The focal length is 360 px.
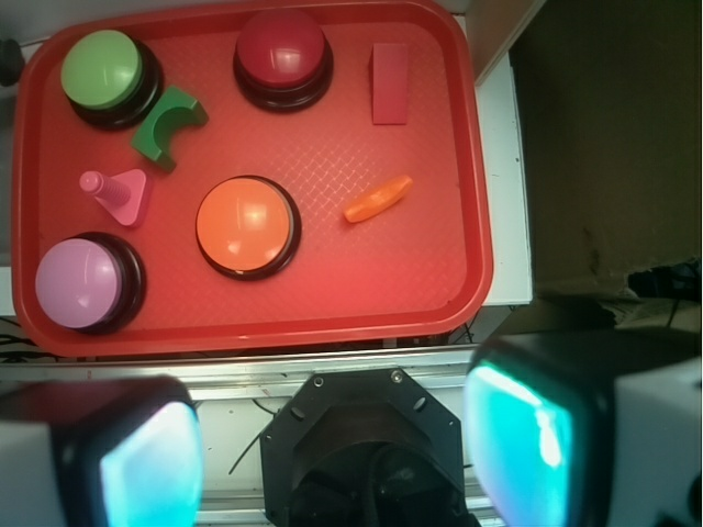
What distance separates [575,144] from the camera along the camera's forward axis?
31.4cm

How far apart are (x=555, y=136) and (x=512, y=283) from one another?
14.7 cm

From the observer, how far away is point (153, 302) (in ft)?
1.013

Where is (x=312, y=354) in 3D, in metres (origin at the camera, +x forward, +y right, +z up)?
(0.309, -0.018, -0.073)

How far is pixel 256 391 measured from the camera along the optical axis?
305 millimetres

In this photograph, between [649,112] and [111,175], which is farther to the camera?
[111,175]

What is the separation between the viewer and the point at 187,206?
0.315 metres

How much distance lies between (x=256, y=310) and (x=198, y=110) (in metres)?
0.178

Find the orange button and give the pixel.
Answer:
(245, 225)

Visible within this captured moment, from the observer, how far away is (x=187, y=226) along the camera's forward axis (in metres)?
0.314

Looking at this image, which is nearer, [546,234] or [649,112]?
[649,112]

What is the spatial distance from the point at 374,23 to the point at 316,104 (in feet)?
0.324

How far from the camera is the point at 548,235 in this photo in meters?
0.366

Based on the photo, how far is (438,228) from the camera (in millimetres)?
318

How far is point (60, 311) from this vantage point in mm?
271

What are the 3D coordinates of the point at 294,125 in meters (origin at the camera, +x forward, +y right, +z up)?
(0.320, -0.035, 0.127)

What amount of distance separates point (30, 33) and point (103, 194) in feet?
0.698
